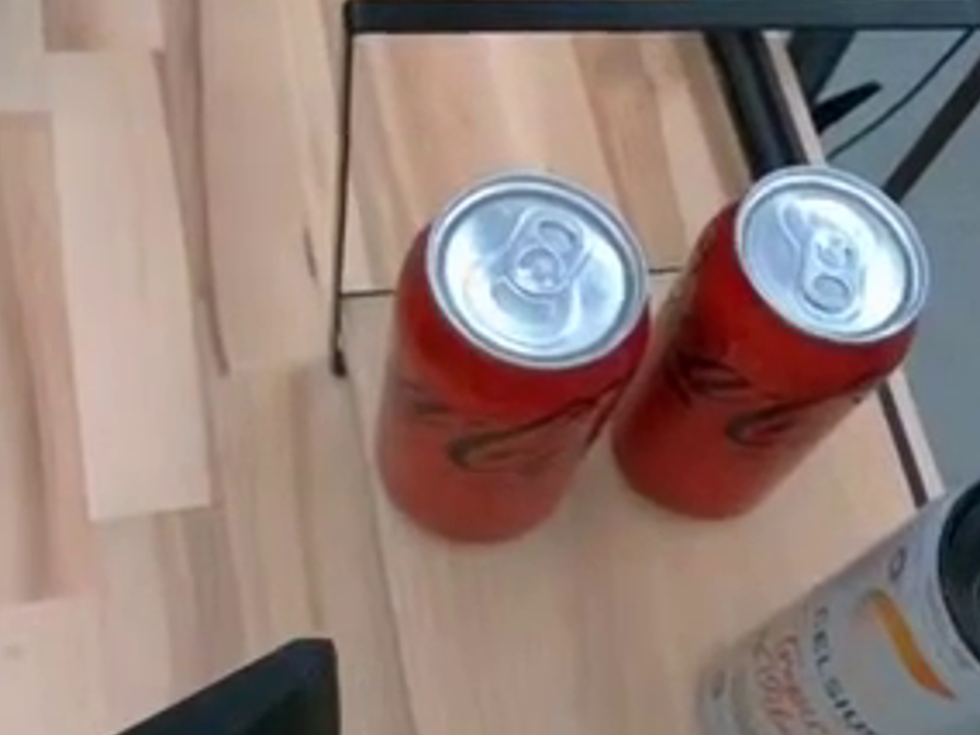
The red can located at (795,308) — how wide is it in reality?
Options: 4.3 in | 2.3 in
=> 2.3 in
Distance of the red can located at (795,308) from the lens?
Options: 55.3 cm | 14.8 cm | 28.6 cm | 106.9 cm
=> 28.6 cm
